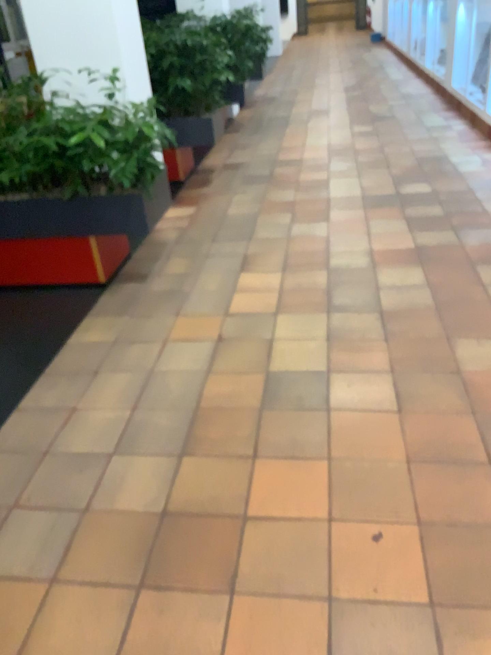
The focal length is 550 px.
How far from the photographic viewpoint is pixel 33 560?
5.26ft

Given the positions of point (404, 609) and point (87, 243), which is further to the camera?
point (87, 243)

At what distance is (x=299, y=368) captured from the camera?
7.55 feet

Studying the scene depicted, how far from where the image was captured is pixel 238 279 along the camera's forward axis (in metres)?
3.12

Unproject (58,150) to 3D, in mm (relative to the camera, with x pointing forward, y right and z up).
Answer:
(2678, -898, 820)

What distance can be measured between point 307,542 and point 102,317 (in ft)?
5.61

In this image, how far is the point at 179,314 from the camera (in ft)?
9.22

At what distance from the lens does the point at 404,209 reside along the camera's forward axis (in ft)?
12.5

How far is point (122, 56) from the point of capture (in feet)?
11.5

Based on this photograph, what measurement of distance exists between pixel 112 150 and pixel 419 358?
5.80ft

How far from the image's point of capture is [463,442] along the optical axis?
1.84 meters

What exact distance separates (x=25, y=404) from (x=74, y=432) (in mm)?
331

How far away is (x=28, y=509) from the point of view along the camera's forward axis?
5.81 feet

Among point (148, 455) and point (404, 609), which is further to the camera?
point (148, 455)

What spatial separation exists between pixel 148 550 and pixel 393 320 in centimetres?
152

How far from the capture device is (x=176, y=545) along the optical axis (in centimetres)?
160

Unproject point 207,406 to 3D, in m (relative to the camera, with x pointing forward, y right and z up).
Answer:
(2.15, -0.14, -0.34)

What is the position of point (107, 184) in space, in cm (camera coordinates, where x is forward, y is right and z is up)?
(276, -68, 68)

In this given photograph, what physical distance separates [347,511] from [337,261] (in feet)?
5.95

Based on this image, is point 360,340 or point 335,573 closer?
point 335,573

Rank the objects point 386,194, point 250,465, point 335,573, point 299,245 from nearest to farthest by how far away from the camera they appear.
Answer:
1. point 335,573
2. point 250,465
3. point 299,245
4. point 386,194

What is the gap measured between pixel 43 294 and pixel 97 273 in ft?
1.14

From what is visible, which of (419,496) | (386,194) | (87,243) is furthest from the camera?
(386,194)
